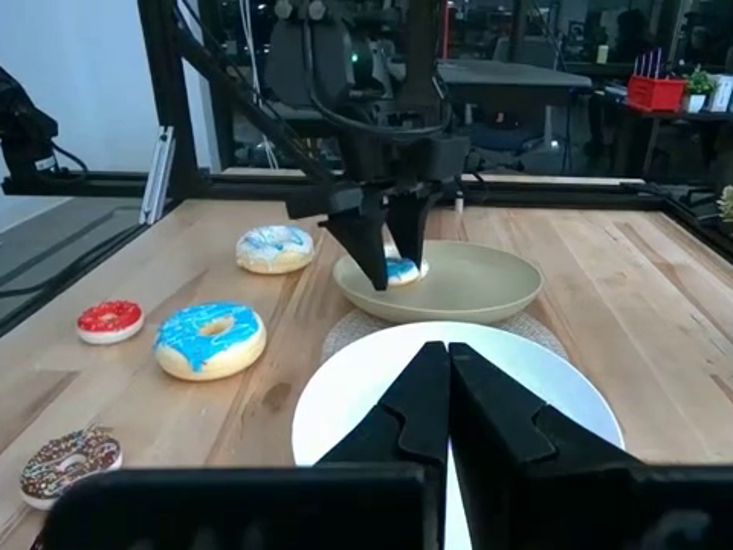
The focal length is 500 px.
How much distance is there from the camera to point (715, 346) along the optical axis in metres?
0.41

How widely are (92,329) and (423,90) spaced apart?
0.33m

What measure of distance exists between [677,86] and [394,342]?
2.51 meters

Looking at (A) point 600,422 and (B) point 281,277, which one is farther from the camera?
(B) point 281,277

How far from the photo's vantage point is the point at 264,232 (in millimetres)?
559

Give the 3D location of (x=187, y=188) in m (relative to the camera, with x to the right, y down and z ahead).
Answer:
(-0.274, -0.132, 0.787)

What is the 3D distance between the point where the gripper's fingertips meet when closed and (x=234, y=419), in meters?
0.27

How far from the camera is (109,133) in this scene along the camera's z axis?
3083 mm

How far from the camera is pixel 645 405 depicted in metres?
0.34

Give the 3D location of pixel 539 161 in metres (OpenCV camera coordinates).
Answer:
(1.087, -0.713, 3.046)

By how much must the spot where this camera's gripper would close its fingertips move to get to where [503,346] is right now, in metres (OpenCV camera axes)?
(0.081, 0.033, 0.248)

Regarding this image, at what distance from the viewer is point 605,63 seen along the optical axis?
10.097 feet

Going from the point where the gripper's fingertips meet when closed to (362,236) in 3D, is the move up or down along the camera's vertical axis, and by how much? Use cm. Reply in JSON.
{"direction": "up", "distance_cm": 5.1}

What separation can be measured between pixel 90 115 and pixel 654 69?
3087 millimetres

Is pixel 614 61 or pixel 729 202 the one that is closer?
pixel 729 202

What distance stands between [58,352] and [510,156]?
2.82 m

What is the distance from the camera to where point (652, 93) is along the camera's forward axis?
2.24 meters

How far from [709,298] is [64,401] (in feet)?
1.88

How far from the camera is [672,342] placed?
1.342 feet

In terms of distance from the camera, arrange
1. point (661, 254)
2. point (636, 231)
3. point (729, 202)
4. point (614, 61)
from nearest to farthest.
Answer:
1. point (729, 202)
2. point (661, 254)
3. point (636, 231)
4. point (614, 61)

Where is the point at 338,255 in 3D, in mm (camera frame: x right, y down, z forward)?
(-32, -22, 589)

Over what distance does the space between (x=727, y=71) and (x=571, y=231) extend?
2.43 m

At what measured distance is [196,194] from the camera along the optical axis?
2.613ft

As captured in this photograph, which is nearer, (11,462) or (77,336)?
(11,462)

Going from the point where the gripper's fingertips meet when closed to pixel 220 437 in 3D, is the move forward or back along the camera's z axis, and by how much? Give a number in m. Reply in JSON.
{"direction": "forward", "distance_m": 0.219}

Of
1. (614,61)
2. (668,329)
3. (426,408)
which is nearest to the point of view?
(426,408)

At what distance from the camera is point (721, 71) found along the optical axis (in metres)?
2.34
